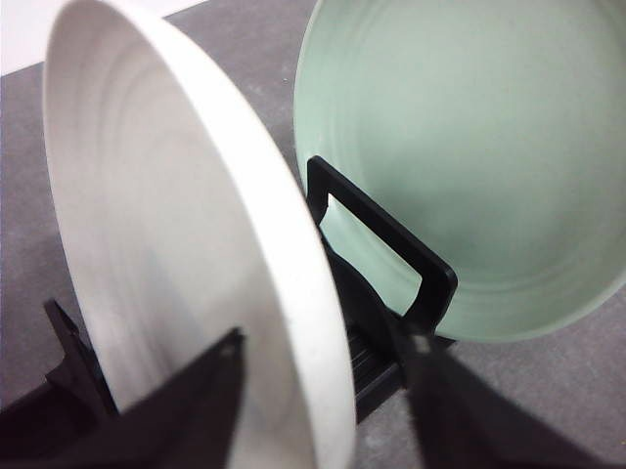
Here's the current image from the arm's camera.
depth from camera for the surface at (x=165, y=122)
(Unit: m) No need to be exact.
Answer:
approx. 0.16 metres
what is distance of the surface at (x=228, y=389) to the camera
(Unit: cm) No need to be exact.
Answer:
approx. 10 centimetres
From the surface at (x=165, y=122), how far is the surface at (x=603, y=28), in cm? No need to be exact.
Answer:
approx. 17 centimetres
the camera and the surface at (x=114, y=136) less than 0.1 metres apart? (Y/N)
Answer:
N
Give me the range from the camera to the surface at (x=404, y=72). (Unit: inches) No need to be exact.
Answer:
approx. 10 inches
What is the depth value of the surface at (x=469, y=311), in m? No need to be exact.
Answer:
approx. 0.23 metres
